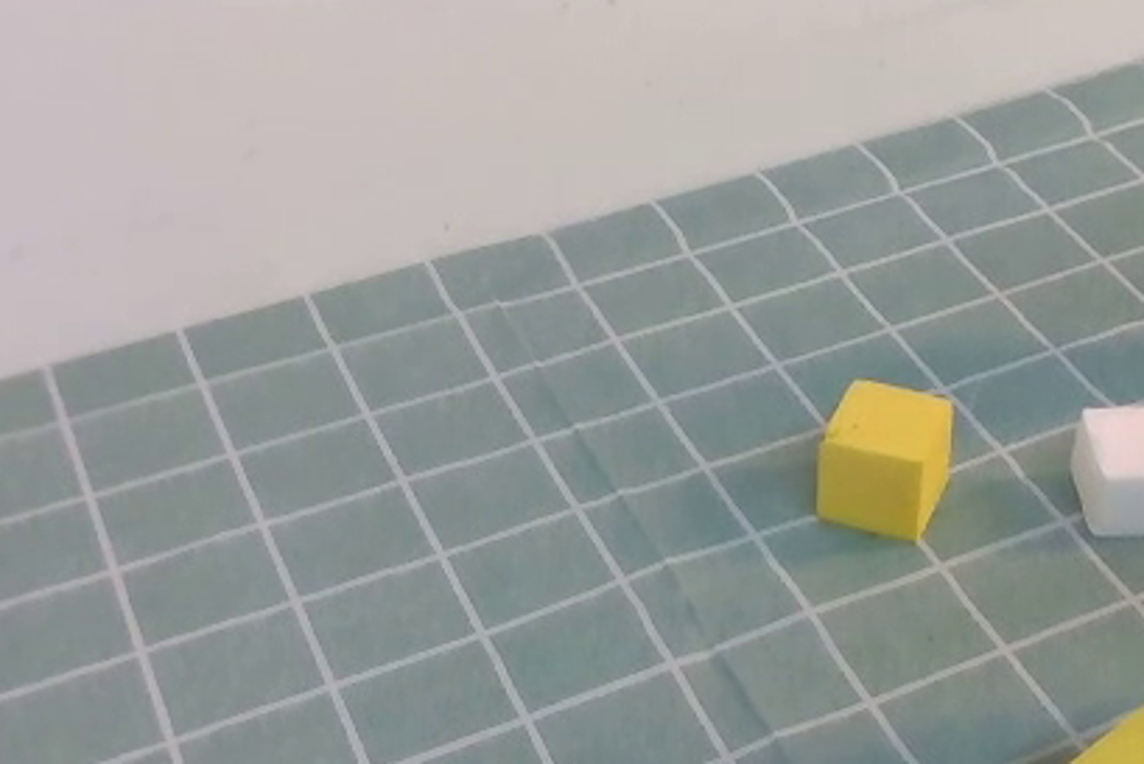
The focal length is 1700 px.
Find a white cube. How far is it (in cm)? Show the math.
Pixel: (1131, 451)
Endpoints: (1135, 407), (1135, 535)
Size in pixels = 535 - 407 = 128 px
Physical size ≈ 4.3 cm
Distance = focal length * physical size / size in pixels = 1700 * 4.3 / 128 = 57.1 cm
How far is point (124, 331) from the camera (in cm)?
64.8
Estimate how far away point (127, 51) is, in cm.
58.3
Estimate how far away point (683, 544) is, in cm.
57.2
